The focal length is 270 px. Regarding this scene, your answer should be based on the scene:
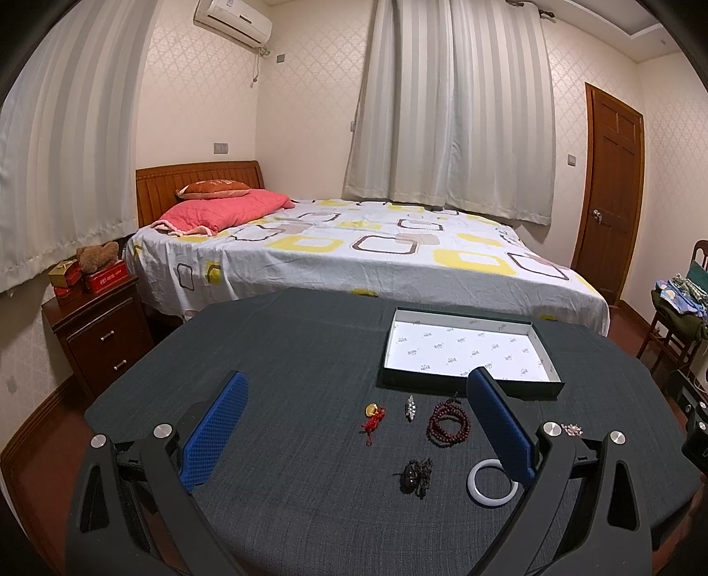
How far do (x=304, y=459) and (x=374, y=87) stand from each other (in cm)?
226.4

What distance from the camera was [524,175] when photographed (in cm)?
164.4

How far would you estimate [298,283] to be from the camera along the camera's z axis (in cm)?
83.3

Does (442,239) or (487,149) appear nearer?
(442,239)

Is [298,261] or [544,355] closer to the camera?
[544,355]

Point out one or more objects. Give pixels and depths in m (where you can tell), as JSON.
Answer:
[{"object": "bead bracelet", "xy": [448, 422]}, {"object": "bangle", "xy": [491, 482]}, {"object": "gold disc", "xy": [371, 408], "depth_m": 0.367}, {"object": "box", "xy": [548, 354], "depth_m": 0.437}]

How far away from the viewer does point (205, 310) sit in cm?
62.8

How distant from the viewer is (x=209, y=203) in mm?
1228

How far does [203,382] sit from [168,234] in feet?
3.297

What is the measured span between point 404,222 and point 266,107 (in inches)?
70.01

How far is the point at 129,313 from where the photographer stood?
0.853 meters

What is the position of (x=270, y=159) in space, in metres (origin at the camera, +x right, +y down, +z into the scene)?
(-0.786, -1.236, 2.135)

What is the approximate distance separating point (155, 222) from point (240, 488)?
1374 mm

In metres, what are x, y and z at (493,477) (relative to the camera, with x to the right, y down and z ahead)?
(0.173, 0.230, 0.256)

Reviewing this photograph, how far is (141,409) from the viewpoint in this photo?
1.020 feet

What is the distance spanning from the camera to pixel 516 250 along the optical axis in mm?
1031

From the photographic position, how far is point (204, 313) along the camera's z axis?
0.613 meters

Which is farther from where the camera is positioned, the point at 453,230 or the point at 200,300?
the point at 453,230
